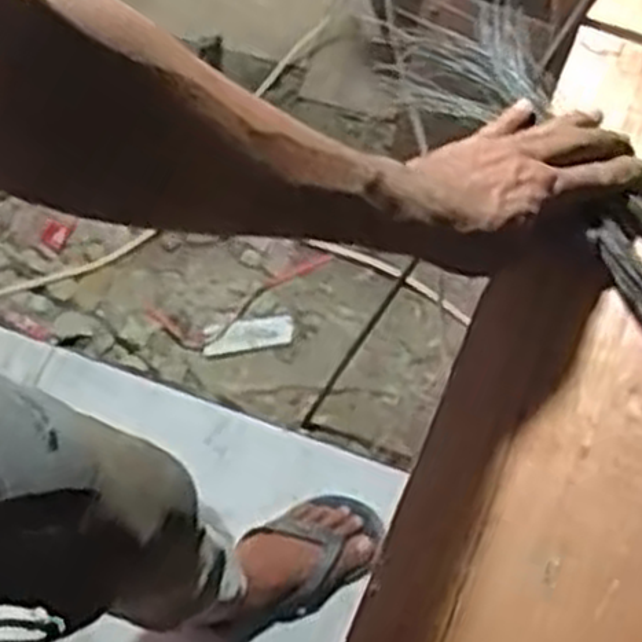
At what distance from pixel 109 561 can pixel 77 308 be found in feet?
2.14

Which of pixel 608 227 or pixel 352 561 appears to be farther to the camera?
pixel 352 561

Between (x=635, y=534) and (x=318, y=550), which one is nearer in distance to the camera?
(x=635, y=534)

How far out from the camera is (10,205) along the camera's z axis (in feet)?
5.33

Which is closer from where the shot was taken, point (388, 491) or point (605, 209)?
point (605, 209)

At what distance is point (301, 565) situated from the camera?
132.3cm

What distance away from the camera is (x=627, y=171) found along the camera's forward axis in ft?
2.12

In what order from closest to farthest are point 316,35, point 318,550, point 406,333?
point 318,550
point 406,333
point 316,35

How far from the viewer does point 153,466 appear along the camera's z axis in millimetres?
888

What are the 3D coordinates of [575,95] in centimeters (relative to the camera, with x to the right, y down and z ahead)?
(17.0, -15.0, 68.8)

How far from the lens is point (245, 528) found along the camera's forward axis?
4.418ft

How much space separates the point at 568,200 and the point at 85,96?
1.010 ft

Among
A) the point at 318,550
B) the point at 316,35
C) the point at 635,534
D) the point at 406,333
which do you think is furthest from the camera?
the point at 316,35

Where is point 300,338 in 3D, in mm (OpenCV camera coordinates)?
(-27, 23, 1503)

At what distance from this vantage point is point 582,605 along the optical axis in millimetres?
608

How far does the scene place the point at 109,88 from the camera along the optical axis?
42.2 cm

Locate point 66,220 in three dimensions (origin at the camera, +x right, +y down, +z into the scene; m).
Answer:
(-0.369, -0.150, 1.600)

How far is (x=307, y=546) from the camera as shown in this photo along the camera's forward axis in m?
1.33

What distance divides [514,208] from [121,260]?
41.62 inches

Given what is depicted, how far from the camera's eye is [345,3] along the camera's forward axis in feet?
5.27

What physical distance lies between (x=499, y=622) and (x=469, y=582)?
0.090ft

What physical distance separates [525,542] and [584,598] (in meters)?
0.04

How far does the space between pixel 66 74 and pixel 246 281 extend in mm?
1129
